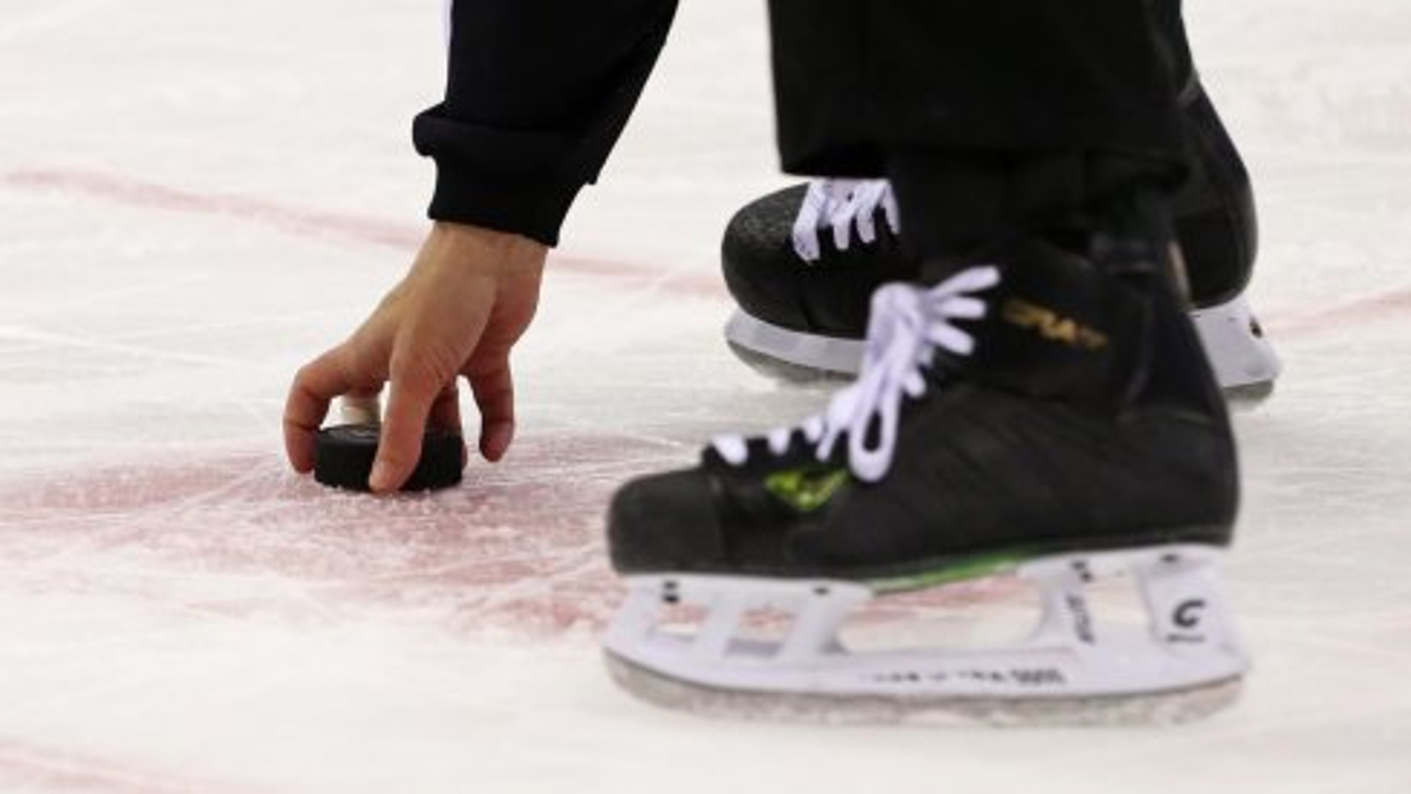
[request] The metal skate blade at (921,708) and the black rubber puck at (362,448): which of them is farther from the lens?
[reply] the black rubber puck
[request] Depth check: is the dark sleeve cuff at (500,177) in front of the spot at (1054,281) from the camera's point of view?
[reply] nope
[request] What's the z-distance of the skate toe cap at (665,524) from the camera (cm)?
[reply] approx. 197.5 centimeters
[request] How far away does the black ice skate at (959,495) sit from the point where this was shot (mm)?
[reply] approx. 1961 millimeters
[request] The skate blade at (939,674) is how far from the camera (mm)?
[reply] approx. 1950 millimeters
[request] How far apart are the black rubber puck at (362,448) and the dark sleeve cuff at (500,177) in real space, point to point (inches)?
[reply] approx. 6.9 inches
